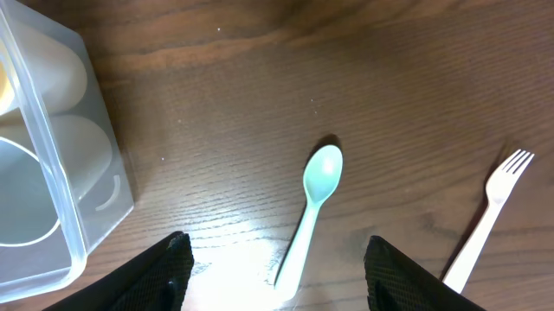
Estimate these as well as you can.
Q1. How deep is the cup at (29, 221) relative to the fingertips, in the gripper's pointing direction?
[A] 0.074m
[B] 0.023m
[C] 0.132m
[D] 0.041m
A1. [A] 0.074m

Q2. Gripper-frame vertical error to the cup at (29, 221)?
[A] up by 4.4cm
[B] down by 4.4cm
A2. [B] down by 4.4cm

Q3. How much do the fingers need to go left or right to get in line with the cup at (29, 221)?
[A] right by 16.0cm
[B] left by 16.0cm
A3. [B] left by 16.0cm

